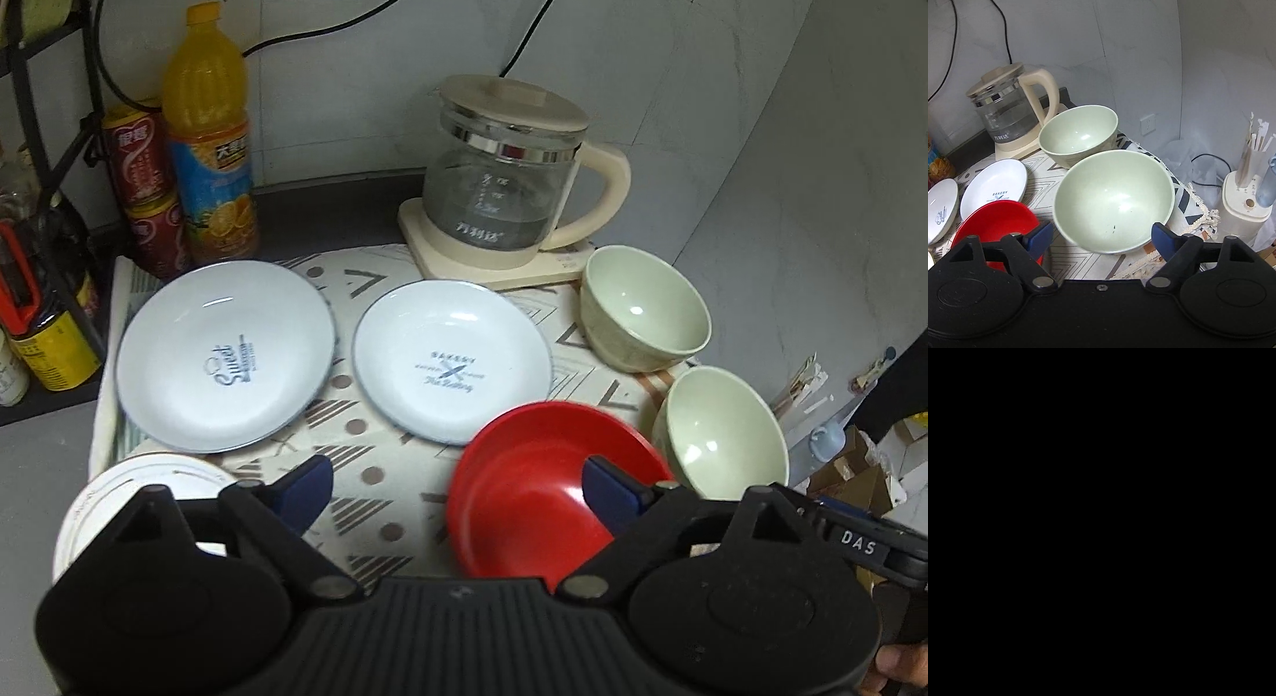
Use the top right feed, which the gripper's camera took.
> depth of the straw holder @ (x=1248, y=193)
525 millimetres
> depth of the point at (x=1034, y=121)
422 millimetres
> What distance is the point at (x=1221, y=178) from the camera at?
860 millimetres
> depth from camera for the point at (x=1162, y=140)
996 millimetres
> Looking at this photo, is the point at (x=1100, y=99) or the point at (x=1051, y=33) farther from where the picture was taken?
The point at (x=1100, y=99)
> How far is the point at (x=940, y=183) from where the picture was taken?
413 millimetres
